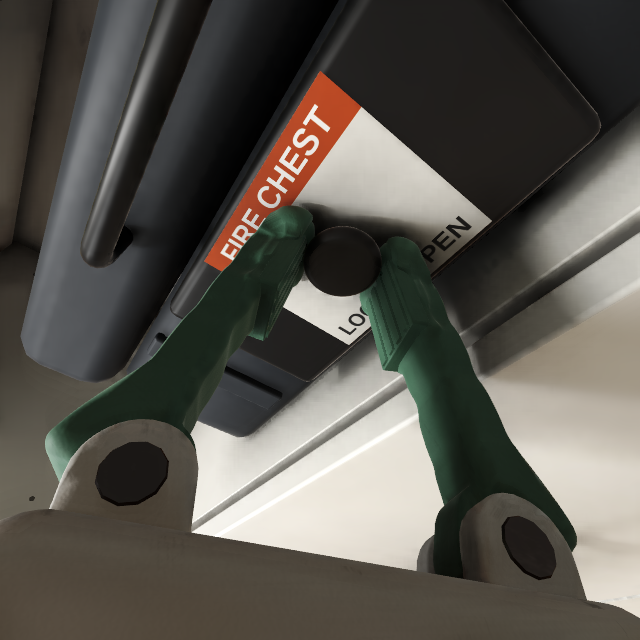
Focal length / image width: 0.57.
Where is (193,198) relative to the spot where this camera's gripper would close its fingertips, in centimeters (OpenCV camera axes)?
(-5.6, -2.6, 1.2)

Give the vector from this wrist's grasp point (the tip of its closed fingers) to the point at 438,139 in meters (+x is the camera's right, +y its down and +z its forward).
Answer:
(0.028, -0.030, -0.026)

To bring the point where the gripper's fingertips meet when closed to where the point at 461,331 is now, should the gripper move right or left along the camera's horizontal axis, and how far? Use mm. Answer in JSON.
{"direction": "right", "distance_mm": 44}

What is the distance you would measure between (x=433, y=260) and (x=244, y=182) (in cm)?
7.1

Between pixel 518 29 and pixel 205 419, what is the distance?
0.238m

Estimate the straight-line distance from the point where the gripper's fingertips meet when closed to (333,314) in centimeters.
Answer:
2.8

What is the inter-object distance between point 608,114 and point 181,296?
0.527 ft

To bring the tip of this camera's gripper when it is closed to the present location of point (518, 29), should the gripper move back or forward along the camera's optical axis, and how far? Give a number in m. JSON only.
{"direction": "back", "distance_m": 0.042}

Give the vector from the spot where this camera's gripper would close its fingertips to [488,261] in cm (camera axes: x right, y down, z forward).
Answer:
(5.6, 0.0, 0.6)

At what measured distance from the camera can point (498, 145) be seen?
10.8 centimetres

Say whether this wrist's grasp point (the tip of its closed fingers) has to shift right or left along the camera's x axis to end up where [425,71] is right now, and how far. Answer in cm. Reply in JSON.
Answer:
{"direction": "right", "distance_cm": 2.1}

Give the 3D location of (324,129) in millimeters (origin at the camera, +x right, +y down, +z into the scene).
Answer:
(1, -55, 108)

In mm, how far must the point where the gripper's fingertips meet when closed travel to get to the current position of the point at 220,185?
58

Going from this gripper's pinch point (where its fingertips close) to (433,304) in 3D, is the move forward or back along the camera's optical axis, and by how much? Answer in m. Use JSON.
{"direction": "back", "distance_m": 0.022}

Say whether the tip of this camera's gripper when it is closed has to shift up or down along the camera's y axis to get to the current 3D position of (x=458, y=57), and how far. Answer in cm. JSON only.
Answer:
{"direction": "up", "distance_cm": 4.5}

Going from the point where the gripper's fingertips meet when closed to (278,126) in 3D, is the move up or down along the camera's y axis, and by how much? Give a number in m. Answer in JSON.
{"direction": "up", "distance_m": 0.035}

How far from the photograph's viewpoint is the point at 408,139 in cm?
10.9

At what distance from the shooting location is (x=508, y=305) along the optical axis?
123 millimetres

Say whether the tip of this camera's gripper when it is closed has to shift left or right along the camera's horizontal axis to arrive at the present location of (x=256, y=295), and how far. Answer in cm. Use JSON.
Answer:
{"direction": "left", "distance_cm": 2.3}

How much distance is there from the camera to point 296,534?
218 millimetres
